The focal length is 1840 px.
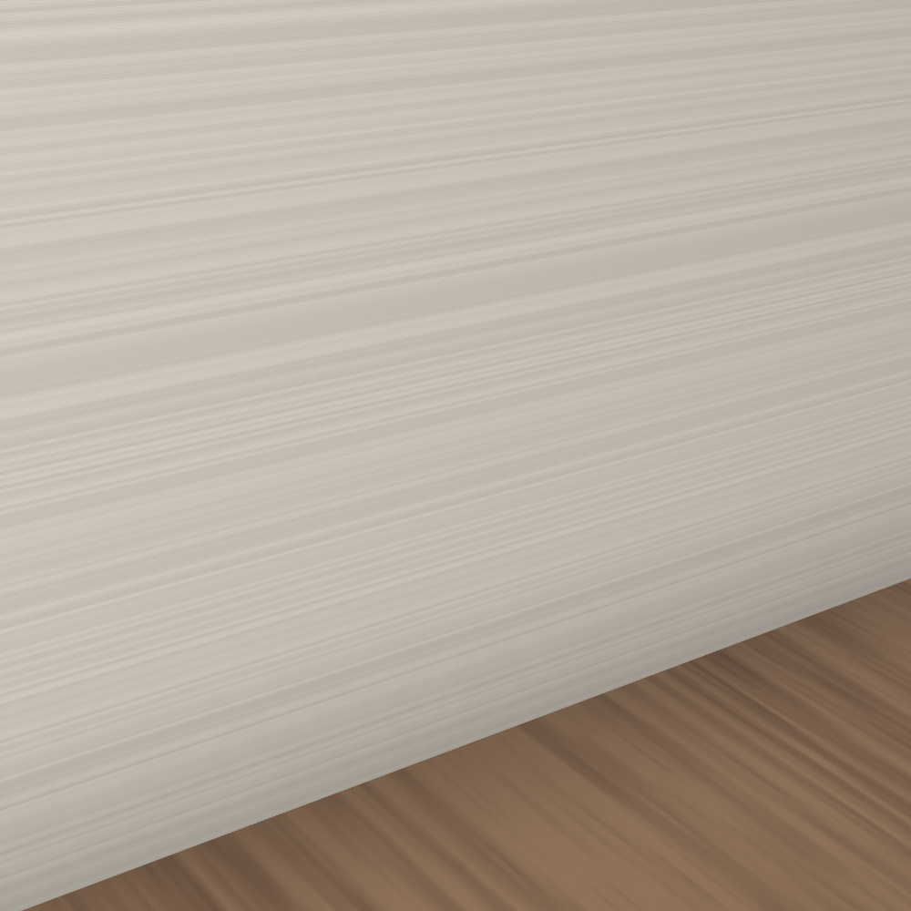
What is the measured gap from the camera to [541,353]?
0.313 m

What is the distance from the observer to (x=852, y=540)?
38.8 cm

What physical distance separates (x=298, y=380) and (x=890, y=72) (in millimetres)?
139

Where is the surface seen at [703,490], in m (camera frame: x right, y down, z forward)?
(0.048, 0.007, 0.352)

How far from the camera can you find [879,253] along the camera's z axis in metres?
0.363

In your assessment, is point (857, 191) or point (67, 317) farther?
point (857, 191)

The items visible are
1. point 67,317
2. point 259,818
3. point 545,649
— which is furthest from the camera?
point 545,649

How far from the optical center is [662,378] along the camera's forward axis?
0.335m

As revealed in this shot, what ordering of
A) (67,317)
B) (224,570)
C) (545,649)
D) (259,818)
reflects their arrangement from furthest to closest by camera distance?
1. (545,649)
2. (259,818)
3. (224,570)
4. (67,317)

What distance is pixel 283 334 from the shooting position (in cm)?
27.8

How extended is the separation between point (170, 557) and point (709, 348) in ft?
0.377

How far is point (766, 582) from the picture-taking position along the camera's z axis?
374mm

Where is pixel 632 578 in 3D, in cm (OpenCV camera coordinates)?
(3.3, 2.3, 34.7)

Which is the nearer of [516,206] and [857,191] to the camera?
[516,206]

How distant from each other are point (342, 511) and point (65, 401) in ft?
0.182

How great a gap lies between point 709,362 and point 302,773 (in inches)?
4.19

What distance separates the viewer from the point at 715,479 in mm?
353

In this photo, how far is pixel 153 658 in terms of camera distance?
0.282 m

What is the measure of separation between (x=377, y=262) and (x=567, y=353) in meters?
0.047

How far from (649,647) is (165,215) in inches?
5.67

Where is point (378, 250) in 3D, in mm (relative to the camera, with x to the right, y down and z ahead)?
(-12, -32, 285)

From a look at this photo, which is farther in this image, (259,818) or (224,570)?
(259,818)

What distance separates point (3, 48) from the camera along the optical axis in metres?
0.236
